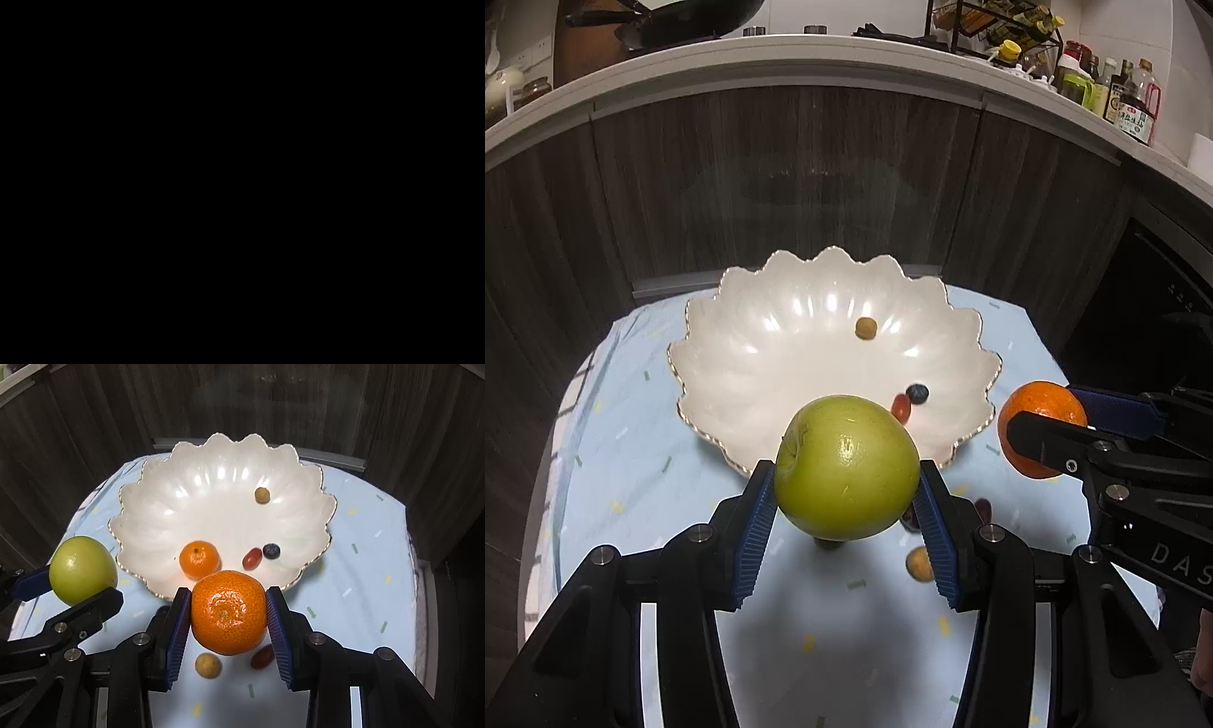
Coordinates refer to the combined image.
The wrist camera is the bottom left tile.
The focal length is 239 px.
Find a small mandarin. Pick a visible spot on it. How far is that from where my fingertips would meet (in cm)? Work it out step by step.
Where the fingertips would meet: at (230, 596), depth ≈ 12.9 cm
Small mandarin: at (199, 559), depth ≈ 26.8 cm
Ahead = object depth - fingertip depth = 26.8 - 12.9 = 13.9 cm
Right of the fingertips ≈ -3.3 cm
Down from the fingertips ≈ -0.4 cm
Straight-line distance = √(ahead² + right² + down²) = √(13.9² + (-3.3)² + (-0.4)²) = 14.3 cm
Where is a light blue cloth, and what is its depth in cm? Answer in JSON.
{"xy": [380, 542], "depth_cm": 29.1}
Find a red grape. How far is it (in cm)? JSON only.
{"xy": [252, 558], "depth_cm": 28.5}
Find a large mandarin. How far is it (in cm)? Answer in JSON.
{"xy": [227, 612], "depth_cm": 10.5}
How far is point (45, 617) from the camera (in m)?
0.27
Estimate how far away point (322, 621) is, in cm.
24.1
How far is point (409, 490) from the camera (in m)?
0.49
